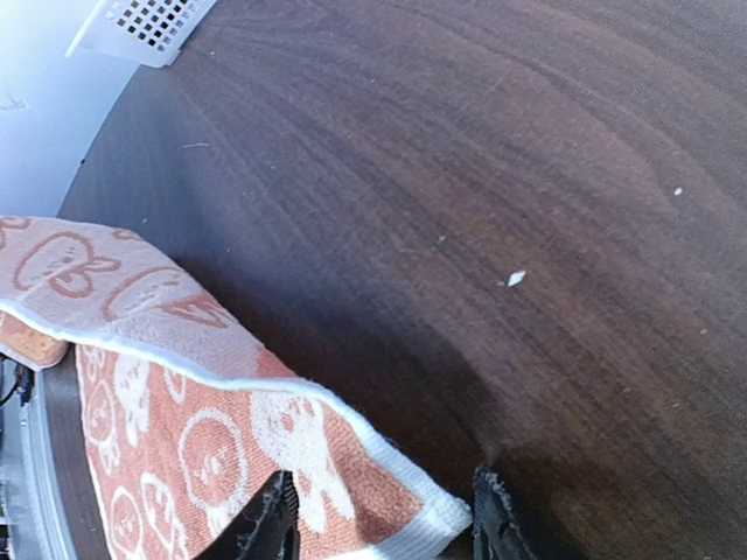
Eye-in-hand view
**Question:** sideways + vertical offset from gripper axis to the basket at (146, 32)
No need to be exact. Write numbers in words.
**Answer:** Left: twenty-three centimetres, up: nineteen centimetres.

**Question:** Determine the axial distance between the fingertips and the basket. No need to be exact. Write numbers in words.
**Answer:** Twenty-nine centimetres.

